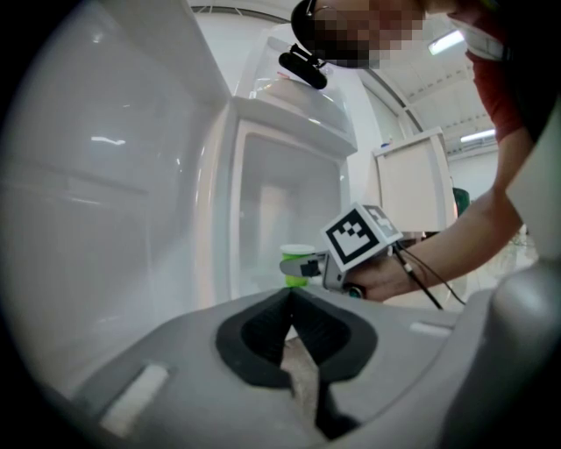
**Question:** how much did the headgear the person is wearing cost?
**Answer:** i can't tell what it cost from the photo.

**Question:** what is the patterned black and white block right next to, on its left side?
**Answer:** it's next to a small green and white container.

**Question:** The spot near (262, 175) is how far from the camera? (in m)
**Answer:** 0.360 metres.

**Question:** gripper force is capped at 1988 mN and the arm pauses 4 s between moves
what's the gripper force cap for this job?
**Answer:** the gripper force is capped at 1988 mN.

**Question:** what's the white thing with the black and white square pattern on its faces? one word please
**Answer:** cube

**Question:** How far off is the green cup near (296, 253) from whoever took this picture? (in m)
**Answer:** 0.253 metres.

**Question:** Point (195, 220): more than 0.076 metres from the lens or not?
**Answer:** Yes.

